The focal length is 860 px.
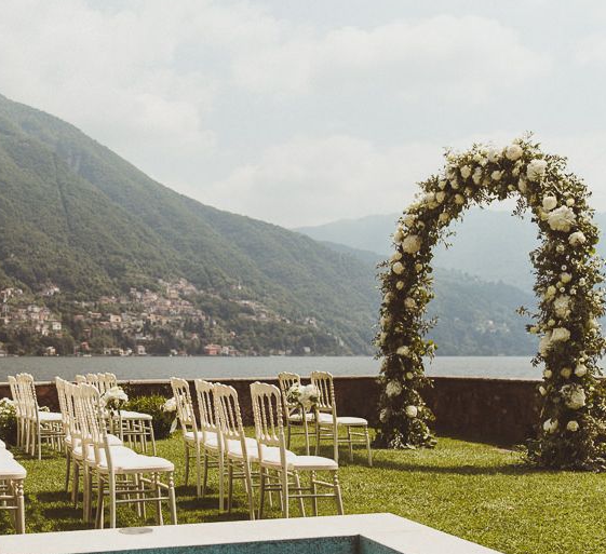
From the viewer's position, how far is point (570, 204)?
9035mm

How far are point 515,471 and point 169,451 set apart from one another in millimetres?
4093

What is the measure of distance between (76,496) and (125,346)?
193ft

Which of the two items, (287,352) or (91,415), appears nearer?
(91,415)

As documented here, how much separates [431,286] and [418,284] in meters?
0.46

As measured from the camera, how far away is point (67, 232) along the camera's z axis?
6924 centimetres

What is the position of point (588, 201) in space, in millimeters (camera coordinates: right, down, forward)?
(3005, -795, 9199)

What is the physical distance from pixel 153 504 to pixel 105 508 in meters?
0.49

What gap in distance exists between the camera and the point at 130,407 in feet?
38.9

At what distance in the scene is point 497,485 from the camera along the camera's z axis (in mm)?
7751

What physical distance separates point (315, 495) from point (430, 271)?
565 centimetres

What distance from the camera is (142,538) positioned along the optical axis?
396cm

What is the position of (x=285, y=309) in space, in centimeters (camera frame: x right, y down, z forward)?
(-160, 301, 7975)

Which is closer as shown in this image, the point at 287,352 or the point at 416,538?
the point at 416,538

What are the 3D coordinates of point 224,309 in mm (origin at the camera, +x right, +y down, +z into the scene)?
(-6830, 2810, 74413)

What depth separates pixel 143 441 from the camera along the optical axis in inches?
378

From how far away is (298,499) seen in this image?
6.89m

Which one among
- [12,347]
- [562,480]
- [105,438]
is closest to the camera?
[105,438]

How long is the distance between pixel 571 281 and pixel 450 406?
4.57m

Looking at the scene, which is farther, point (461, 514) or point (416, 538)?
point (461, 514)

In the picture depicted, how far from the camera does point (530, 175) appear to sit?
9.36 meters

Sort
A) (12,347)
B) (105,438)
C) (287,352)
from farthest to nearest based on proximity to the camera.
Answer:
(287,352), (12,347), (105,438)

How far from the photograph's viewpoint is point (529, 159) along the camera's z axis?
31.4 feet
